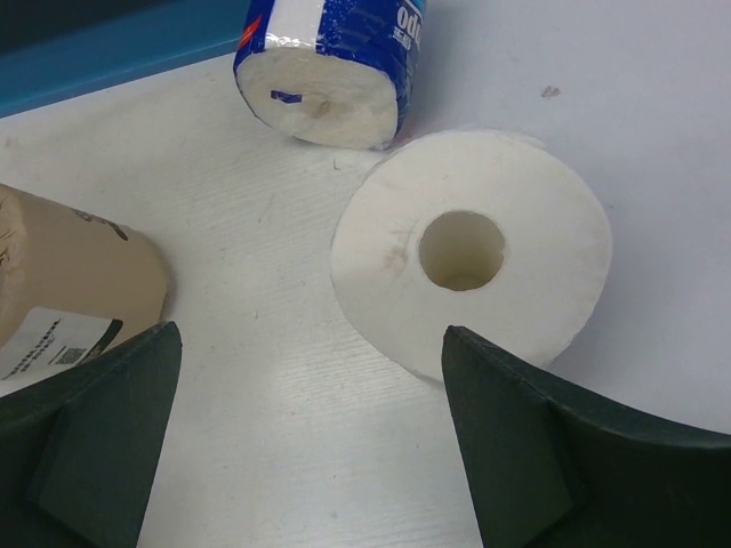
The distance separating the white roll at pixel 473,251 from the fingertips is 12 centimetres.
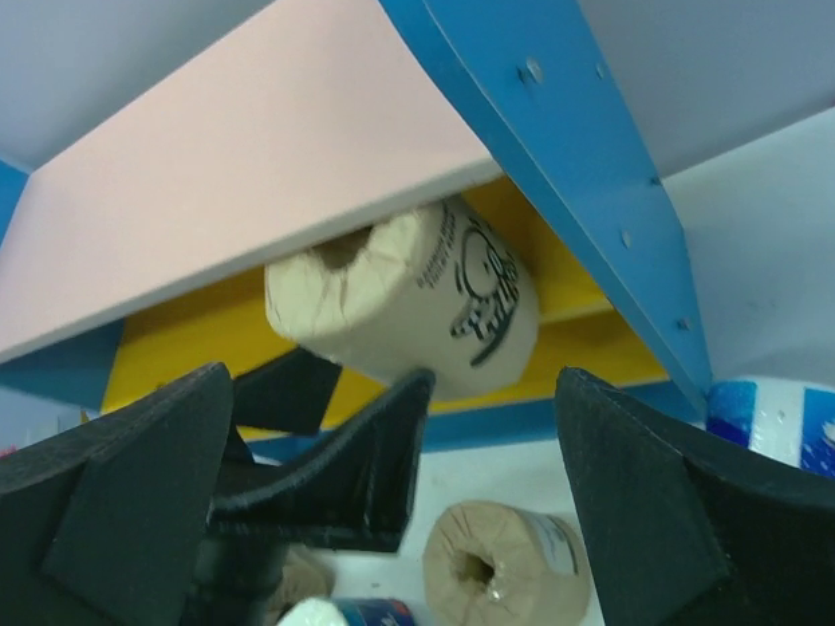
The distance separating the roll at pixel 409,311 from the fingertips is 10 centimetres.
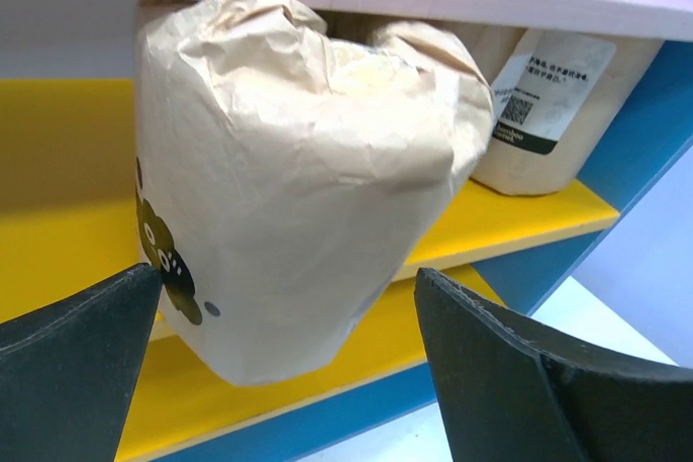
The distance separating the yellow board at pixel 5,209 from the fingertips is 14 centimetres.
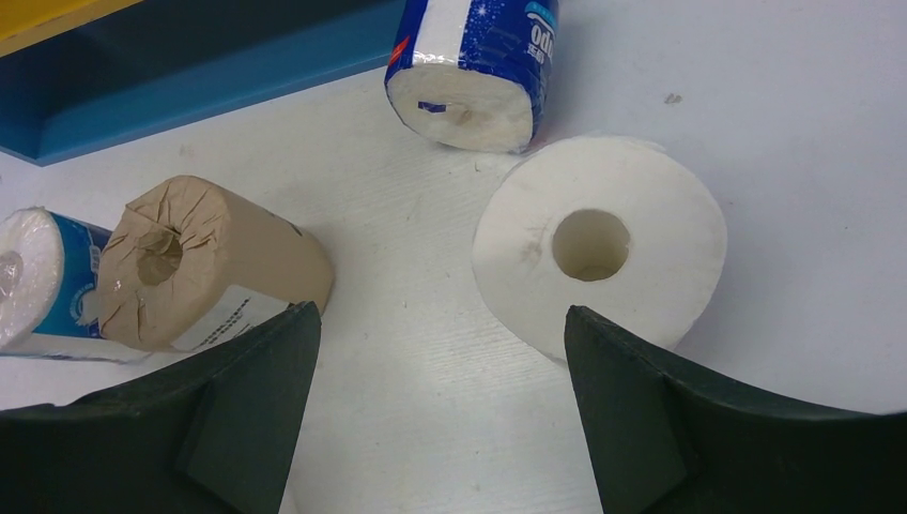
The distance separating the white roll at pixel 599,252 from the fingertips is 14 centimetres.
